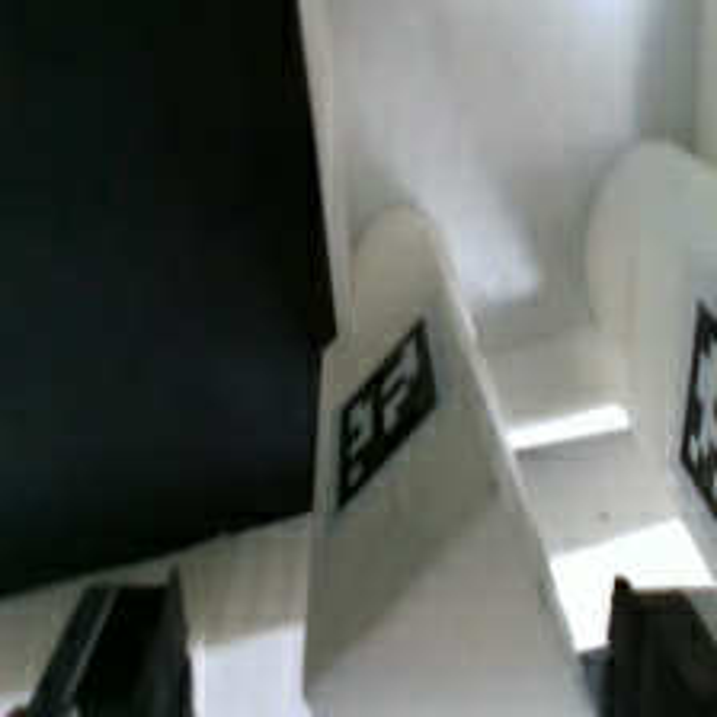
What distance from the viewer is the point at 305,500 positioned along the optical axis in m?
0.165

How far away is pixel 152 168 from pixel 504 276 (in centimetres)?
10.1

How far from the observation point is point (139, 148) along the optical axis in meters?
0.138

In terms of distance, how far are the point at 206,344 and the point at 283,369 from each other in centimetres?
2.3

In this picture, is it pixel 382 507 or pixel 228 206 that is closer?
pixel 382 507

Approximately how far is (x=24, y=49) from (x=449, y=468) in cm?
12.8

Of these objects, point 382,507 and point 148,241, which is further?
point 148,241

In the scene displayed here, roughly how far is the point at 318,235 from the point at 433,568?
0.290ft

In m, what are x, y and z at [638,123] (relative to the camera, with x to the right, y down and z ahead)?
(0.075, -0.035, 0.138)

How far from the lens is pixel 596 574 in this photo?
0.447ft

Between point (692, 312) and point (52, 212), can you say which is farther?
point (52, 212)

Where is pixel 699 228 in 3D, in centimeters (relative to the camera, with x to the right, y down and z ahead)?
(7.0, -1.4, 10.5)

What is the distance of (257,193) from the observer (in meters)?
0.142

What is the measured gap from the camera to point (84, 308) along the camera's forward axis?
0.149 meters

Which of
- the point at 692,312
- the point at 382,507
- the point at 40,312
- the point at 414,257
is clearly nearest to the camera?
the point at 382,507

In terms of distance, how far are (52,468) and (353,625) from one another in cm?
13.2

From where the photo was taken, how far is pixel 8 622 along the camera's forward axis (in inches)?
6.13

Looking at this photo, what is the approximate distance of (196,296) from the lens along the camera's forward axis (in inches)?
5.85

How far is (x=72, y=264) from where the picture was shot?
0.478ft

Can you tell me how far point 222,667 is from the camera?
0.143 m

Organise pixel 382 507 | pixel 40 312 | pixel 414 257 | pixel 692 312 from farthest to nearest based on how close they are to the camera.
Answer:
pixel 40 312
pixel 414 257
pixel 692 312
pixel 382 507

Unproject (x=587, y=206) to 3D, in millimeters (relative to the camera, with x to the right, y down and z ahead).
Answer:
(63, -23, 144)

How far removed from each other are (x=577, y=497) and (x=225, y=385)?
105 millimetres
